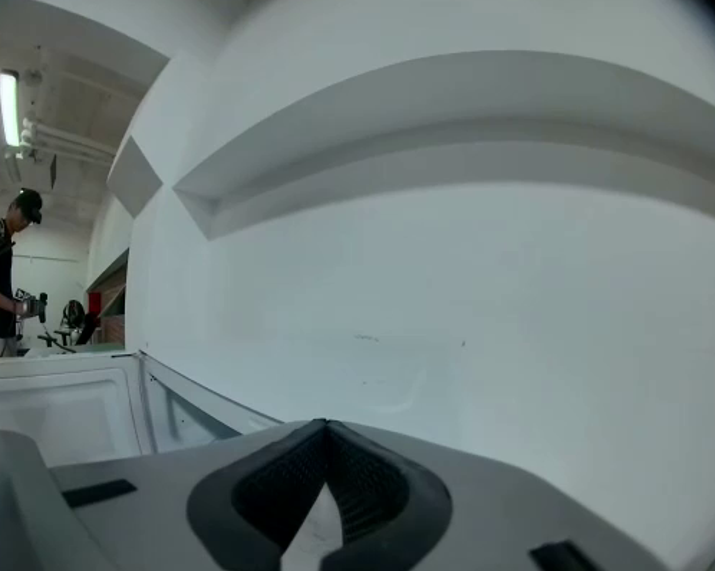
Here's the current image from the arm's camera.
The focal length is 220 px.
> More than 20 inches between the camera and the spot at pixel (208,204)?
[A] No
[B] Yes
[B]
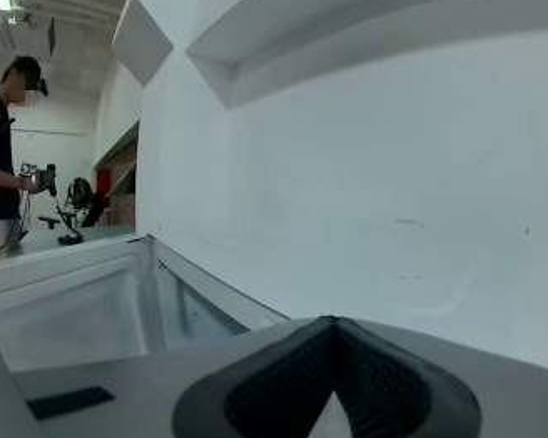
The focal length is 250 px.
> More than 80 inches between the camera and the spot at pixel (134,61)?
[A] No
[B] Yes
[A]
